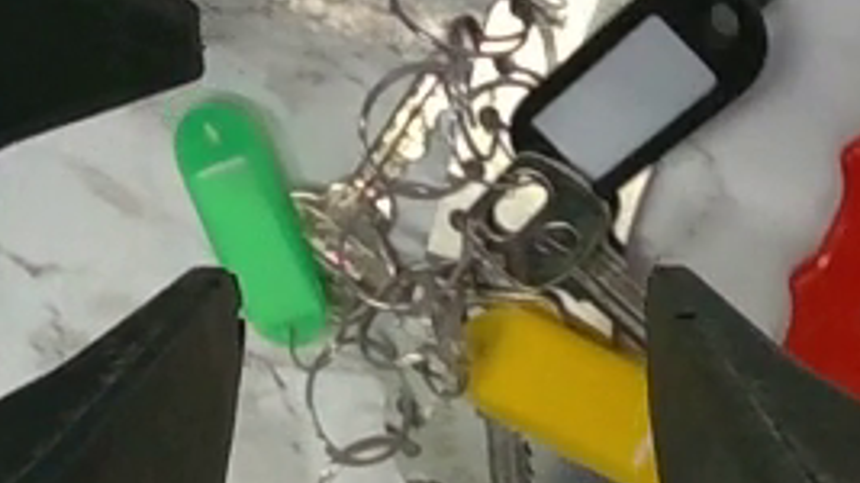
> Switching this landscape shot to portrait by rotating it 90 degrees to the right, is the yellow-headed key at [562, 394] above or below the green-headed key at [246, 214]?
Options: above | below
below
> Suppose the image is cut down the middle and the two halves trade places. Would the green-headed key at [246, 214] then sit in the left-hand half?
Options: yes | no
no
